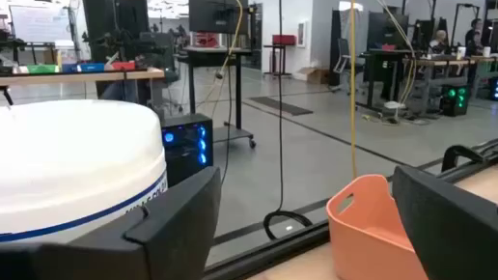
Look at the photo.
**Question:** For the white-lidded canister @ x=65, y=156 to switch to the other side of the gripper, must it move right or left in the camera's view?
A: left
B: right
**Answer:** B

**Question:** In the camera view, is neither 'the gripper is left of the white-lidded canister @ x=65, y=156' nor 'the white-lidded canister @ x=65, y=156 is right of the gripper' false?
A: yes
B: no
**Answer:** B

